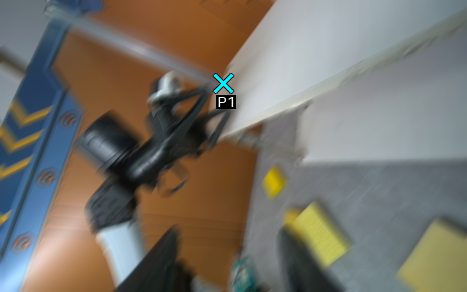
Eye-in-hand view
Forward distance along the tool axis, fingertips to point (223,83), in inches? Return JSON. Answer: {"answer_in": 12.3}
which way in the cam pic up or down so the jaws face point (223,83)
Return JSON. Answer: {"answer": "up"}
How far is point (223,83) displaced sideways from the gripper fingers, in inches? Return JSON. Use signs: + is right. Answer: {"right_in": -0.2}
